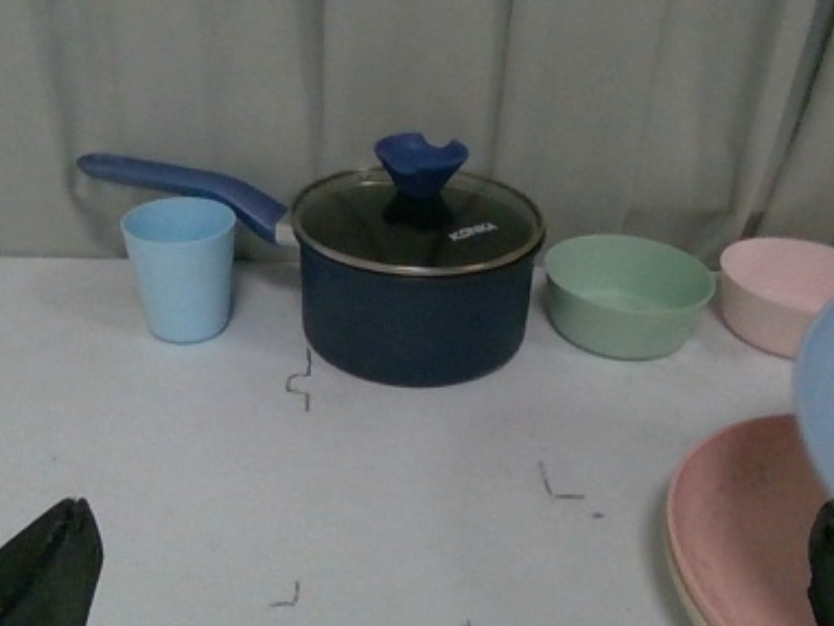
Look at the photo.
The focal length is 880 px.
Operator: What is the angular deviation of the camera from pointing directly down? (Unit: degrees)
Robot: 61°
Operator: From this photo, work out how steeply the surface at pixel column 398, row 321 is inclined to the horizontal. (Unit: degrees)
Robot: 81°
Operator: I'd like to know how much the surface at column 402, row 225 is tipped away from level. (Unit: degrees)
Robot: 8°
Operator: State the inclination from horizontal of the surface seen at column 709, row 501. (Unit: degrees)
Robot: 33°
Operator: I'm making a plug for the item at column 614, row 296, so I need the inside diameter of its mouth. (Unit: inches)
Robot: 4.4 in
